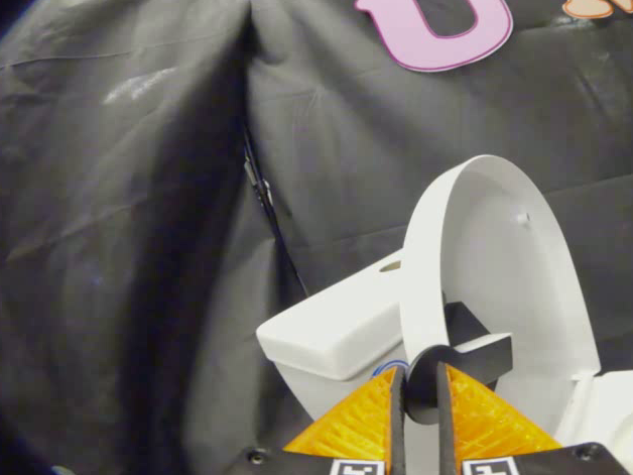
distance from camera to pixel [553, 163]?
A: 0.47 m B: 0.31 m
A
distance from camera to pixel [208, 116]?
A: 1.63 m B: 1.00 m C: 0.38 m D: 0.62 m
D
distance from camera to pixel [536, 166]?
A: 0.25 m B: 0.49 m
B
distance from camera to pixel [336, 423]?
A: 0.18 m B: 0.05 m C: 0.10 m D: 0.33 m
C
